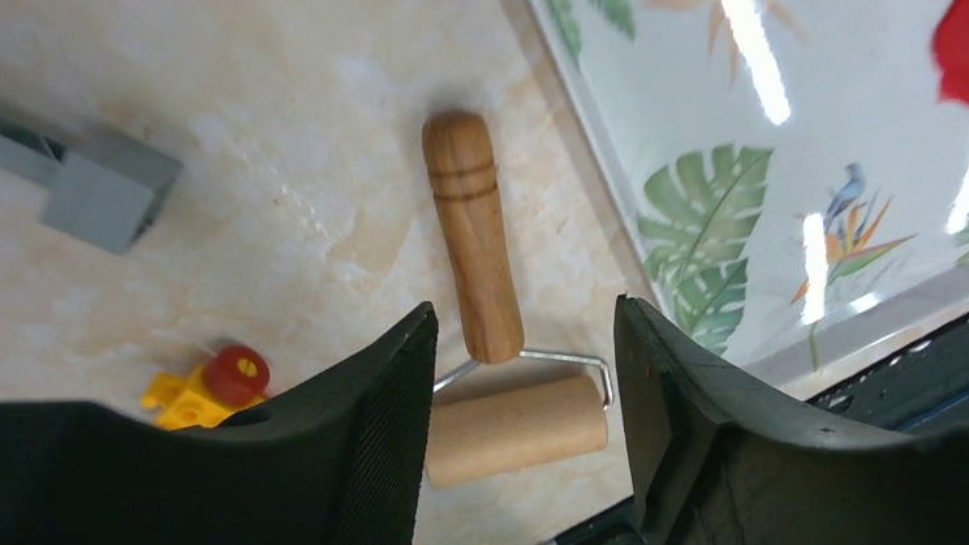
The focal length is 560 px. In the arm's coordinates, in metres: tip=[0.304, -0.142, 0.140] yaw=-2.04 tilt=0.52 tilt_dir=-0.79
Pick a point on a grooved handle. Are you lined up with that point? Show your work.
Grooved handle: pixel (457, 147)
Spot straight below the gripper: (495, 204)
Error right in the picture ≈ -0.014 m
Error up in the picture ≈ 0.025 m
Picture right, in the arm's axes = (cos(yaw), sin(yaw)) = (cos(-2.04), sin(-2.04)) = (-0.452, -0.892)
Picture up, in the arm's axes = (-sin(yaw), cos(yaw)) = (0.892, -0.452)
Move = error right * picture right + error up * picture up = -0.014 * (-0.452, -0.892) + 0.025 * (0.892, -0.452) = (0.029, 0.001) m
New position = tip + move = (0.304, -0.142) + (0.029, 0.001) = (0.333, -0.141) m
Distance to move = sqrt(0.029^2 + 0.001^2) = 0.029 m
Lined up (within 0.02 m)? 0.029 >= 0.02, so no
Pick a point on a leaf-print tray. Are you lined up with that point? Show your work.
Leaf-print tray: pixel (840, 180)
Spot straight below the gripper: (495, 204)
Error right in the picture ≈ 0.181 m
Error up in the picture ≈ -0.005 m, ignoring height (the point only appears above the landing spot because of the viewpoint)
Picture right, in the arm's axes = (cos(yaw), sin(yaw)) = (cos(-2.04), sin(-2.04)) = (-0.452, -0.892)
Picture up, in the arm's axes = (-sin(yaw), cos(yaw)) = (0.892, -0.452)
Move = error right * picture right + error up * picture up = 0.181 * (-0.452, -0.892) + (-0.005) * (0.892, -0.452) = (-0.086, -0.159) m
New position = tip + move = (0.304, -0.142) + (-0.086, -0.159) = (0.218, -0.301) m
Distance to move = sqrt((-0.086)^2 + (-0.159)^2) = 0.181 m
Lined up (within 0.02 m)? 0.181 >= 0.02, so no
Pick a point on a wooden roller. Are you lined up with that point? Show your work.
Wooden roller: pixel (515, 429)
Spot straight below the gripper: (495, 204)
Error right in the picture ≈ 0.008 m
Error up in the picture ≈ -0.122 m
Picture right, in the arm's axes = (cos(yaw), sin(yaw)) = (cos(-2.04), sin(-2.04)) = (-0.452, -0.892)
Picture up, in the arm's axes = (-sin(yaw), cos(yaw)) = (0.892, -0.452)
Move = error right * picture right + error up * picture up = 0.008 * (-0.452, -0.892) + (-0.122) * (0.892, -0.452) = (-0.112, 0.048) m
New position = tip + move = (0.304, -0.142) + (-0.112, 0.048) = (0.192, -0.094) m
Distance to move = sqrt((-0.112)^2 + 0.048^2) = 0.122 m
Lined up (within 0.02 m)? 0.122 >= 0.02, so no
